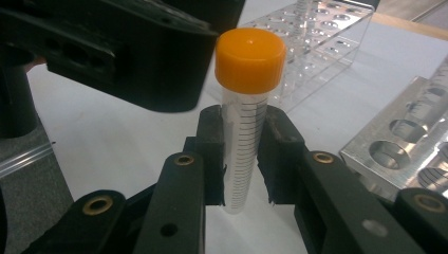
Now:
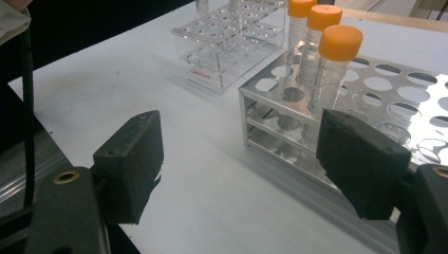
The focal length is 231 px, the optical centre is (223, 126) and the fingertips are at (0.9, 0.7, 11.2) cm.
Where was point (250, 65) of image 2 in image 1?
[315, 87]
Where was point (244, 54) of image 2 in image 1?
[311, 76]
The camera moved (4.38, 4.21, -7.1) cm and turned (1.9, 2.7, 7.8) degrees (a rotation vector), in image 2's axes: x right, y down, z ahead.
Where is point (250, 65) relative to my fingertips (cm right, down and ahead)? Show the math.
Match in image 1: (315, 87)
Lens distortion: small
Without the rotation = (315, 87) rotated by (-1.9, -2.7, -7.8) degrees = (297, 84)
Shift in x = 297 − 250 = 47 px
Pixels from centre = 297 − 223 = 74 px
Depth = (focal length × move right − pixels from centre × move ahead) / shift = (231 × 4.38 − 74 × (-7.1)) / 47 = (1011.78 − (-525.4)) / 47 = 1537.18 / 47 = 32.7 cm
Right of the camera ≈ 3.9 cm
Down from the camera ≈ -8.8 cm
Offset = (right, down, depth) − fingertips = (3.9, -8.8, 32.7) − (0.9, 0.7, 11.2) = (3.0, -9.5, 21.5) cm
Between the fingers? no
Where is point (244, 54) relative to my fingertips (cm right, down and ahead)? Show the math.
Match in image 1: (311, 76)
Lens distortion: small
Without the rotation = (311, 76) rotated by (-1.9, -2.7, -7.8) degrees = (291, 74)
Shift in x = 291 − 244 = 47 px
Pixels from centre = 291 − 223 = 68 px
Depth = (focal length × move right − pixels from centre × move ahead) / shift = (231 × 4.38 − 68 × (-7.1)) / 47 = (1011.78 − (-482.8)) / 47 = 1494.58 / 47 = 31.8 cm
Right of the camera = (x − centre x) × depth / focal length = (244 − 223) × 31.8 / 231 = 2.9 cm
Down from the camera = (y − centre y) × depth / focal length = (54 − 126) × 31.8 / 231 = -9.9 cm
Offset = (right, down, depth) − fingertips = (2.9, -9.9, 31.8) − (0.9, 0.7, 11.2) = (2.0, -10.6, 20.6) cm
Between the fingers? no
